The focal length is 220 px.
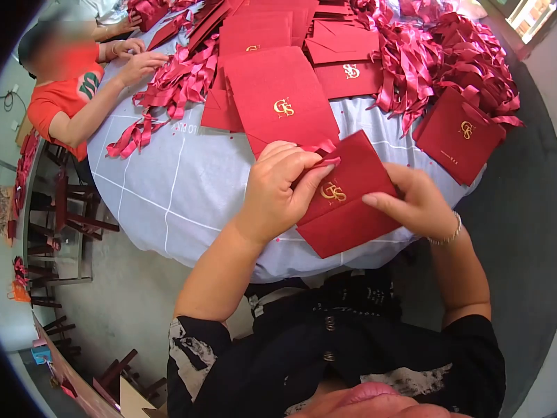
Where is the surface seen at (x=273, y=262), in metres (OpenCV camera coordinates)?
(-0.009, 0.080, 0.318)

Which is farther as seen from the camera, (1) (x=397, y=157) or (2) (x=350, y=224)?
(1) (x=397, y=157)

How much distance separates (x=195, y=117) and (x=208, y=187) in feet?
0.52

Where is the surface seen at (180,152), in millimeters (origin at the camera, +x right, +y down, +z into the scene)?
(-189, -106, 369)

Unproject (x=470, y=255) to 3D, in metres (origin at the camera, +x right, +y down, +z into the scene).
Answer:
(0.257, 0.064, 0.198)

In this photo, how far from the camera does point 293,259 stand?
0.32 m

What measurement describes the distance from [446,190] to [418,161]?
8.0 cm

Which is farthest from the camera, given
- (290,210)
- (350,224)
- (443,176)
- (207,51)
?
(207,51)

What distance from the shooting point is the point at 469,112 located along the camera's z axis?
0.23 m

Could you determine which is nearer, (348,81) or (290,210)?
(290,210)

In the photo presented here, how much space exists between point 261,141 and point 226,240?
15.9 cm

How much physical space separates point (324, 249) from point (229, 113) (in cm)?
27.5

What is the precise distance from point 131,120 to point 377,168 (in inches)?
21.90

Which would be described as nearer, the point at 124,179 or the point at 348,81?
the point at 348,81

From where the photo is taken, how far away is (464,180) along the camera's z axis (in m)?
0.29

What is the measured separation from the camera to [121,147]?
377 mm

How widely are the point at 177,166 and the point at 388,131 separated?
0.39 meters

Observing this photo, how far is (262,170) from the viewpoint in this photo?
21.5 centimetres

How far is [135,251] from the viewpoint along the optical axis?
4.056 feet

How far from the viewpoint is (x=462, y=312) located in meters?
0.20

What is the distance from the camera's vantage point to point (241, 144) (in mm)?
356

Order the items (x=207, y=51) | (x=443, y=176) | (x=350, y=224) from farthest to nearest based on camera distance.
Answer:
(x=207, y=51), (x=443, y=176), (x=350, y=224)

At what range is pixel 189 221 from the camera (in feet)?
1.13
